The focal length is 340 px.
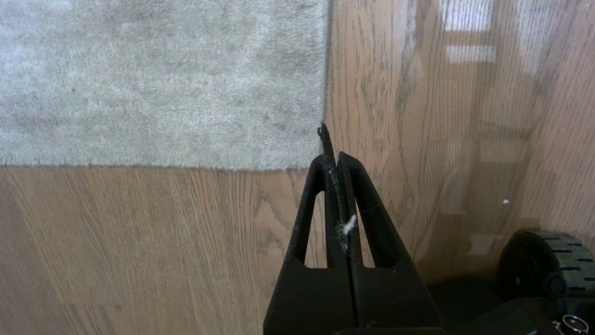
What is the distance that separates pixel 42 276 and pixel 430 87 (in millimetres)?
736

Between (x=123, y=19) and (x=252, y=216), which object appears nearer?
(x=123, y=19)

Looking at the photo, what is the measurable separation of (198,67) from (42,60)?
209 millimetres

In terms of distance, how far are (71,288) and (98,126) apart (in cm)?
34.9

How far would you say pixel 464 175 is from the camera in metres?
0.50

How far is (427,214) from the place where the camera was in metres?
0.53

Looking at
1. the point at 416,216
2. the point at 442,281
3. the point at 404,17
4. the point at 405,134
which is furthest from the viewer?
the point at 442,281

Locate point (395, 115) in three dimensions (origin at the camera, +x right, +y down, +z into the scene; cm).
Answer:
(13.5, -7.1, 46.8)

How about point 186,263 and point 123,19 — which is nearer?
point 123,19

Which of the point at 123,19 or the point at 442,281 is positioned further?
the point at 442,281

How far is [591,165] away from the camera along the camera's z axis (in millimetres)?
478

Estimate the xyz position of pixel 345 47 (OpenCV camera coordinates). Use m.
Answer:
(0.061, -0.151, 0.437)

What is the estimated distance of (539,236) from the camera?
46.2 cm

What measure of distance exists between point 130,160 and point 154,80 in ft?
0.42

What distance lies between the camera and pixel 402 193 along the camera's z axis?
0.51m

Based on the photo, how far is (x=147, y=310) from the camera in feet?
2.09

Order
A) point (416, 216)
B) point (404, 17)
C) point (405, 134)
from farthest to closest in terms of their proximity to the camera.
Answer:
point (416, 216)
point (405, 134)
point (404, 17)

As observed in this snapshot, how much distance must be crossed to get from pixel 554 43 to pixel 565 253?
0.27m

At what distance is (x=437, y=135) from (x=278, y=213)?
262 millimetres

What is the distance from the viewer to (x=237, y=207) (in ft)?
1.76

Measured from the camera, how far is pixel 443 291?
0.54 m

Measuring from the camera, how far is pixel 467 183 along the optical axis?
1.641 feet

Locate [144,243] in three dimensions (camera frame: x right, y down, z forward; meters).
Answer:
(-0.258, 0.129, 0.575)
